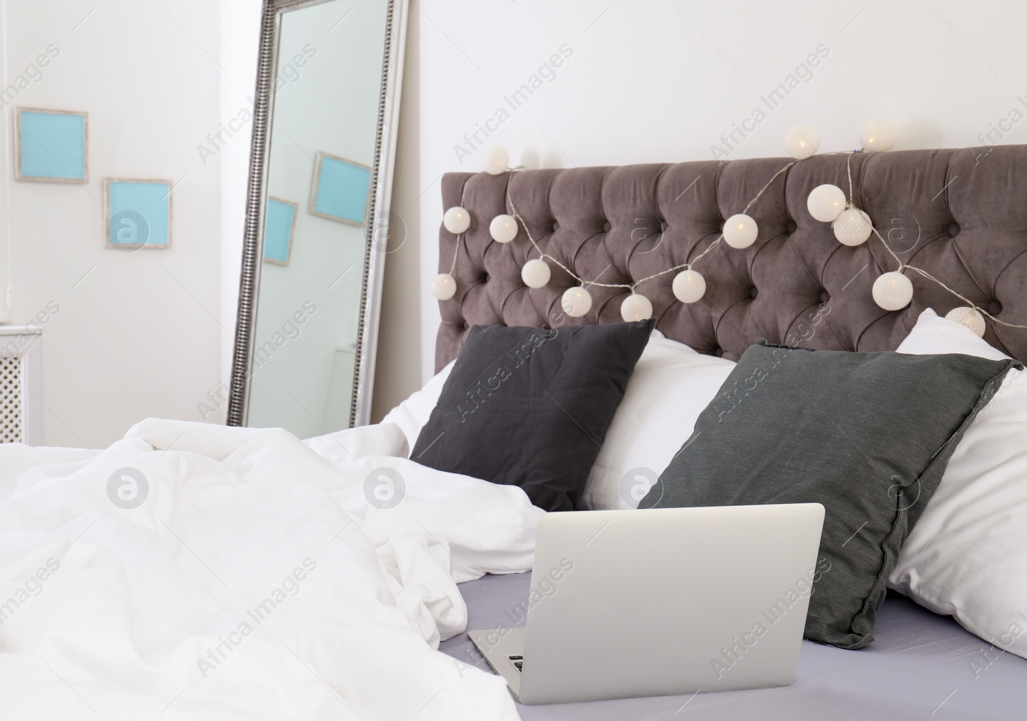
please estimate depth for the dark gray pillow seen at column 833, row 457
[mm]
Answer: The depth is 1370 mm.
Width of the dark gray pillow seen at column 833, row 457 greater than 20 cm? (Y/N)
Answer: Y.
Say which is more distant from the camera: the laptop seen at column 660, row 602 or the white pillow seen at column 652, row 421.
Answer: The white pillow sits farther back.
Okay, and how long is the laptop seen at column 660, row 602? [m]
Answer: Maybe 0.341 m.
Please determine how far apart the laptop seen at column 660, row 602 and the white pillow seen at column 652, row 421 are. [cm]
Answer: It's about 53.9 cm.
